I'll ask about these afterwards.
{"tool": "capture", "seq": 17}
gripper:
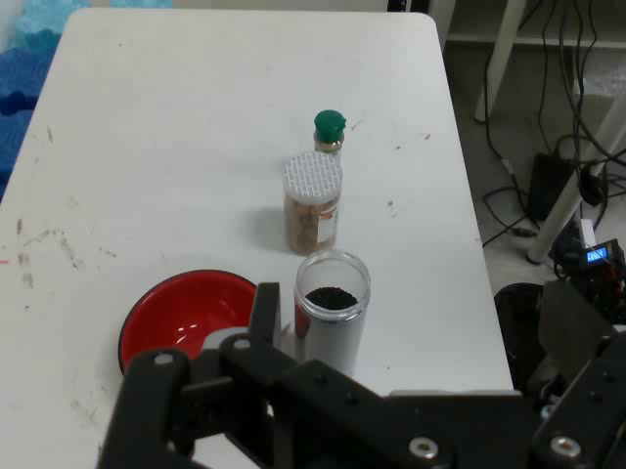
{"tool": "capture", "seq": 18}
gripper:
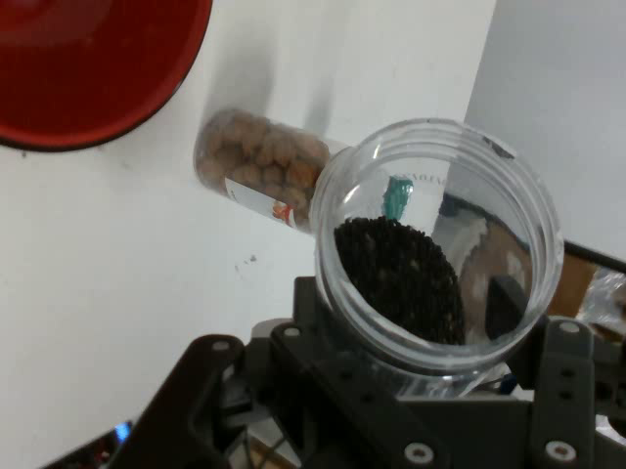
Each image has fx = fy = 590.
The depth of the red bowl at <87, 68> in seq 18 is 11.5 in.
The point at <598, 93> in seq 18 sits 33.0 in from the camera.
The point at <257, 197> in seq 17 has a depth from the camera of 29.9 in.
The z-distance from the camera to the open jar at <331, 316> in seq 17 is 18.6 in.
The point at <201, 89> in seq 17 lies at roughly 34.3 in from the camera.
